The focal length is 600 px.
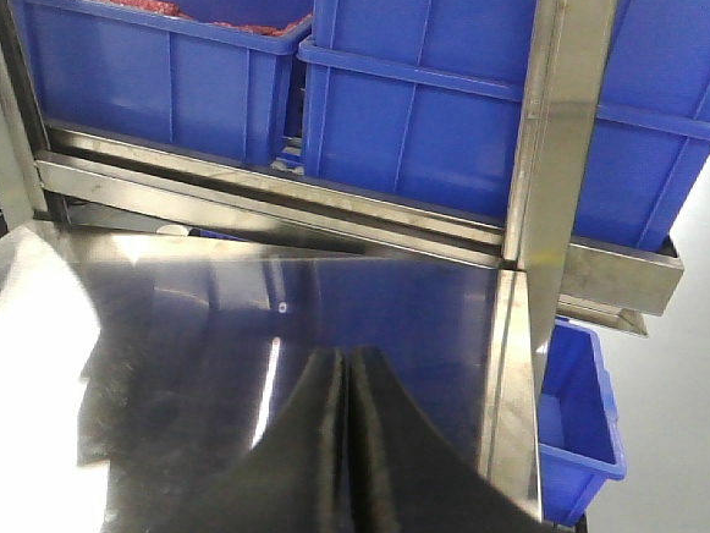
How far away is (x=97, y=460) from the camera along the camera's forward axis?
0.42 m

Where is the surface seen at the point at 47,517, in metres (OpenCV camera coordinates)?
(-0.197, 0.161, 0.393)

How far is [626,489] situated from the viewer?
1.42 meters

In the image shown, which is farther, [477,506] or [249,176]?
[249,176]

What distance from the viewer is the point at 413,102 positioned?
0.68m

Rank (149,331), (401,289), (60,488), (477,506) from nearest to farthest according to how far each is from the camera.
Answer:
1. (477,506)
2. (60,488)
3. (149,331)
4. (401,289)

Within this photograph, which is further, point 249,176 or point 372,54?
point 249,176

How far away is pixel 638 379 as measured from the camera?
1.67m

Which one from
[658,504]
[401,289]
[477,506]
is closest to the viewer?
[477,506]

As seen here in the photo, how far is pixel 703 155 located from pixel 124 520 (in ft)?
2.05

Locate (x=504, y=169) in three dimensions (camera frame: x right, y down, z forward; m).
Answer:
(0.173, -0.113, 0.700)

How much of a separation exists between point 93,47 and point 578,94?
570 millimetres

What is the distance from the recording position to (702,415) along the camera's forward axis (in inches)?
61.00

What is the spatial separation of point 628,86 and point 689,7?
86 millimetres

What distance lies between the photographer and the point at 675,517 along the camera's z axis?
136.0cm

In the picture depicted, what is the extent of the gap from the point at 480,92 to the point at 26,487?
1.775 feet

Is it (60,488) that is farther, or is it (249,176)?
(249,176)

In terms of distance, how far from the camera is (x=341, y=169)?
29.64 inches

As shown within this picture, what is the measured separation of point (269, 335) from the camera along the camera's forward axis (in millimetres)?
548

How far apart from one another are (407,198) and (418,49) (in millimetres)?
181

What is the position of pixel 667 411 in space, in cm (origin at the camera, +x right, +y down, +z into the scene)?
(78.6, 36.3, 156.2)

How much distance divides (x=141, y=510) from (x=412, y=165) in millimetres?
479

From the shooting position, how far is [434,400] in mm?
492
